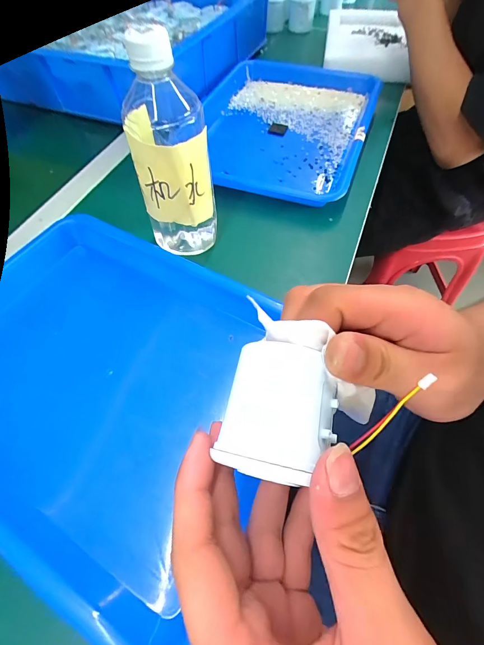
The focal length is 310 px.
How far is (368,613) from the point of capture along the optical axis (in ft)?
0.327

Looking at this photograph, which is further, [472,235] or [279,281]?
[472,235]

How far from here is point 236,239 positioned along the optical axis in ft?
1.188

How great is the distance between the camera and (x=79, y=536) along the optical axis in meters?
0.208

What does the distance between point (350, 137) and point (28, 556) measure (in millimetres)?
582

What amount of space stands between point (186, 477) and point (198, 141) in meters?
0.248

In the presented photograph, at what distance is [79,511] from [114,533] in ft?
0.097

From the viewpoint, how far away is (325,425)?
0.138m

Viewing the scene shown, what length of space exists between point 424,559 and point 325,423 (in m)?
0.169

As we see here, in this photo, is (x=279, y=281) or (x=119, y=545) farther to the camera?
(x=279, y=281)

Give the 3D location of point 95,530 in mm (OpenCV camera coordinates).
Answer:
(-99, 141, 212)

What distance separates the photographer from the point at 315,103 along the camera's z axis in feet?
1.648

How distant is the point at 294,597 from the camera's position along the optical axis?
5.57 inches

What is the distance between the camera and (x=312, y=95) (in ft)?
1.700

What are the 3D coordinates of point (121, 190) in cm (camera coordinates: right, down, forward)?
(-16.1, -17.8, 41.9)

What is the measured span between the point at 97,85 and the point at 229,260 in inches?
13.85

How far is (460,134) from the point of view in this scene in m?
0.428

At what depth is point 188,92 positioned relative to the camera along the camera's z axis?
0.798ft

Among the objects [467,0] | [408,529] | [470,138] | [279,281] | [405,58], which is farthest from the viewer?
[405,58]

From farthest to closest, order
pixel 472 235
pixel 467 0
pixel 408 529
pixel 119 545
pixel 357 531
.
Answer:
pixel 472 235, pixel 467 0, pixel 408 529, pixel 119 545, pixel 357 531

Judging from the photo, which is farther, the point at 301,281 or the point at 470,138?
the point at 470,138

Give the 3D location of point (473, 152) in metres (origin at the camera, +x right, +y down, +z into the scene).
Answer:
(0.343, -0.252, 0.462)

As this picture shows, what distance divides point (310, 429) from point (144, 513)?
6.31 inches
